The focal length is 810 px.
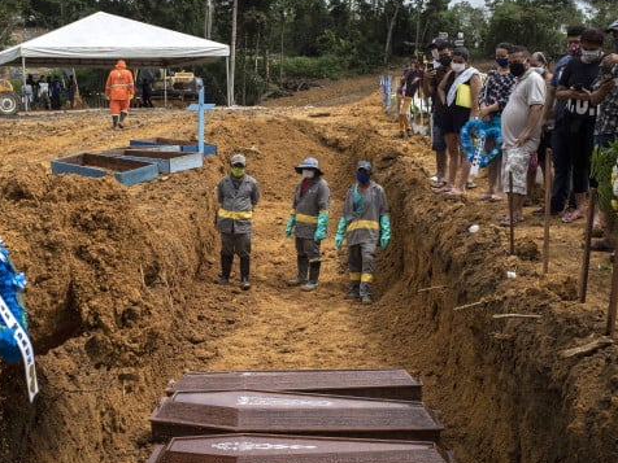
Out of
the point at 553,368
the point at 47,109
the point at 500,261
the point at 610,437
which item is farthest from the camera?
the point at 47,109

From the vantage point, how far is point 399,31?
5008 centimetres

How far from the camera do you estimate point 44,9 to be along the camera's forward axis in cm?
5908

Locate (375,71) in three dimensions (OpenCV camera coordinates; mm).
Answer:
(3982, -9556, 49162)

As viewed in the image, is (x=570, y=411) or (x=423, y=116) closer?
(x=570, y=411)

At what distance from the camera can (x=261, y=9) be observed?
4089 cm

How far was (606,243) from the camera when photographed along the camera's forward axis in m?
7.77

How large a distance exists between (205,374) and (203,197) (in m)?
6.20

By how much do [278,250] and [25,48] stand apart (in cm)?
1406

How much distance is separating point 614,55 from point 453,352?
312 cm

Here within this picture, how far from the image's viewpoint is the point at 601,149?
7.02 m

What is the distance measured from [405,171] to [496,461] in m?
8.28

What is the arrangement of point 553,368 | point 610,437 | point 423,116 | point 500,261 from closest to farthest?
1. point 610,437
2. point 553,368
3. point 500,261
4. point 423,116

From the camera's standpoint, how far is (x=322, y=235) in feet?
37.6

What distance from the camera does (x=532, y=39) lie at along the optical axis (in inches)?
1706

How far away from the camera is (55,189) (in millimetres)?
5805

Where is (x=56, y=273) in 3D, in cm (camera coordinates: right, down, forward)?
(-165, 27, 526)

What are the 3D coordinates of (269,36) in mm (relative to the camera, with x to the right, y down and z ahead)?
(-2128, -10409, 43621)

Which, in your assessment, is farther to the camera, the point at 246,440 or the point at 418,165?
the point at 418,165

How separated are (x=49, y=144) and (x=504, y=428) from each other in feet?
50.0

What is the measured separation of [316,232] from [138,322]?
6.10 meters

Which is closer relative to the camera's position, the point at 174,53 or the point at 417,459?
the point at 417,459

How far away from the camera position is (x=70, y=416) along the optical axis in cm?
588
